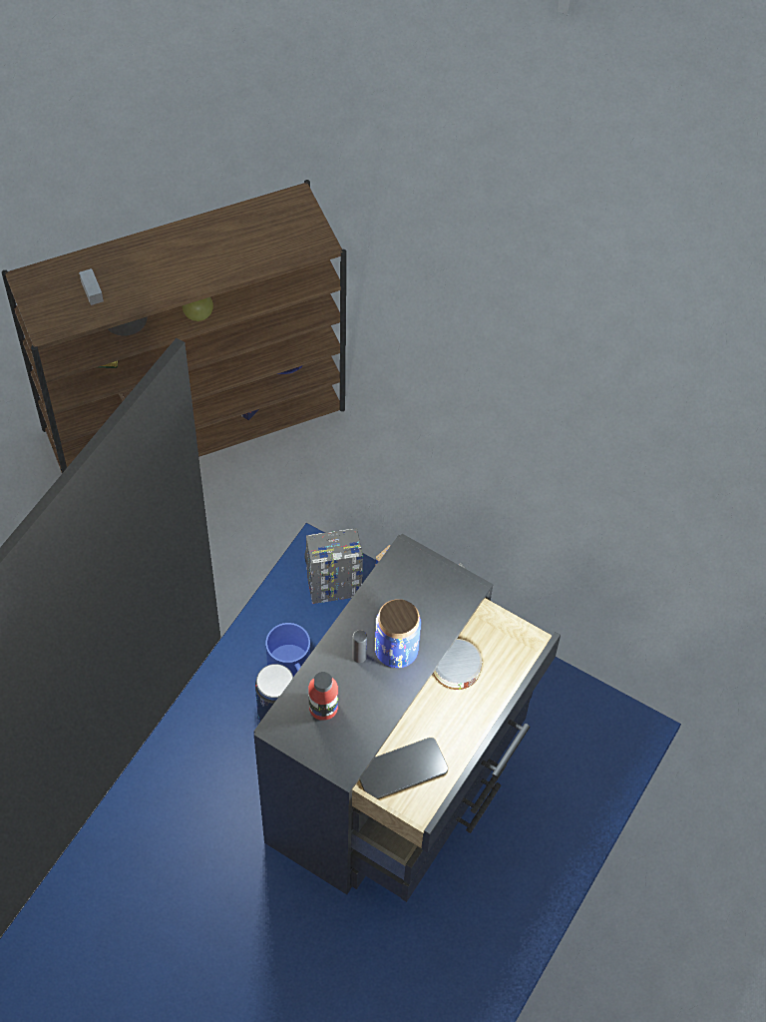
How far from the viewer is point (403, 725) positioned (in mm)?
2919

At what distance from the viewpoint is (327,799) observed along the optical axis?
2837mm

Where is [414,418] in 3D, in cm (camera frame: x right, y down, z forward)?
(8.7, -25.5, 474.5)

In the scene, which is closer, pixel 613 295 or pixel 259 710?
pixel 259 710

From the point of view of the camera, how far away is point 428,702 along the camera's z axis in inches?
115.84

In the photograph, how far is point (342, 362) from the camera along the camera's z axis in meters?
4.56

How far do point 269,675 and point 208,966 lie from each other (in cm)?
54.1

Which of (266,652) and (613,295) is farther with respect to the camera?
(613,295)

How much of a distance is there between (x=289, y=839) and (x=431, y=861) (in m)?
0.26

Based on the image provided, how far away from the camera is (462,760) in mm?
2888

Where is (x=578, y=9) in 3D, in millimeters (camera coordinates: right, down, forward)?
(640, -1636, 5601)

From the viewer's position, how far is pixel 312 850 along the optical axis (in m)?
3.09

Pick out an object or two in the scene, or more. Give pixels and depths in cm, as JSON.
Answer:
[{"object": "phone", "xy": [404, 768], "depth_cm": 286.8}, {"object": "can", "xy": [459, 666], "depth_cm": 294.0}]

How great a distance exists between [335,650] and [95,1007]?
0.80 meters

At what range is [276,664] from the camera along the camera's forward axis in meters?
3.25

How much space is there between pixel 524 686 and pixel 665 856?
1.41 m

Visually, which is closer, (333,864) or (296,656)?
(333,864)

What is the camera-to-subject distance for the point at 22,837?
378.8 cm
